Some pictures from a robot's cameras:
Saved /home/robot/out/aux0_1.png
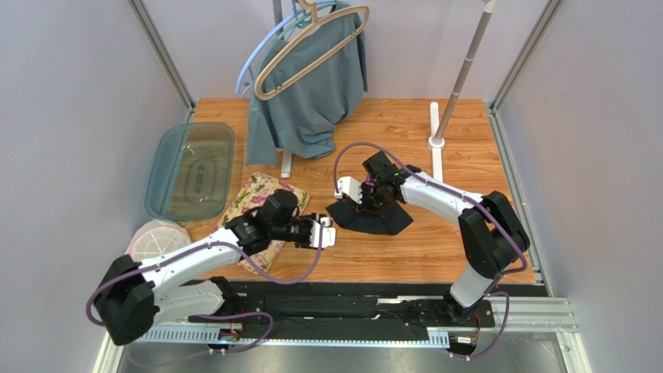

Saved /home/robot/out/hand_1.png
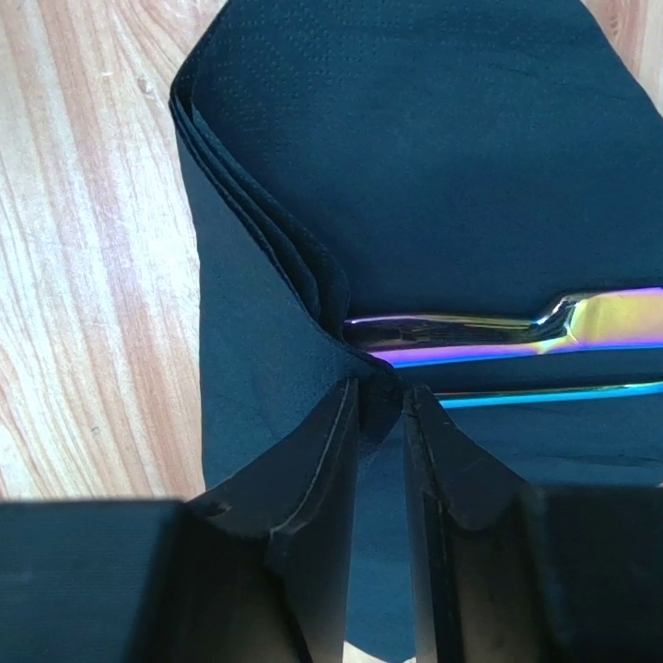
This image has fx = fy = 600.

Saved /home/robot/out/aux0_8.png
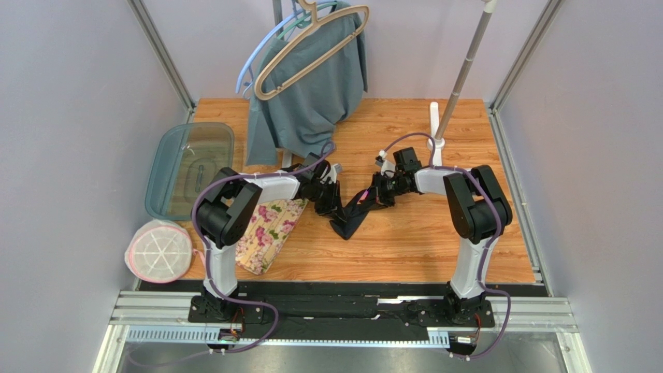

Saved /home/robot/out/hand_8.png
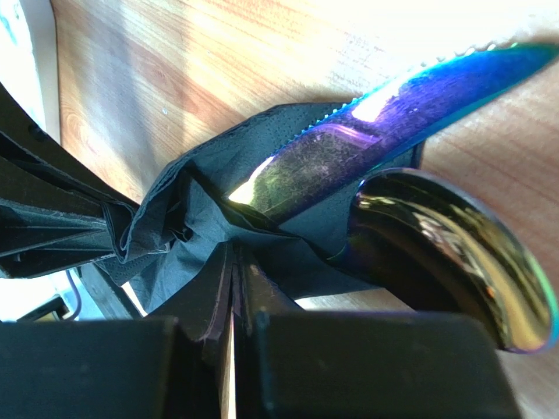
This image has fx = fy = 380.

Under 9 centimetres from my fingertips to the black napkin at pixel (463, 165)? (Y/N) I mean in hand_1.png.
Y
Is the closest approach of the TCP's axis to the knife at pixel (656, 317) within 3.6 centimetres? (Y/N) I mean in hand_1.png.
N
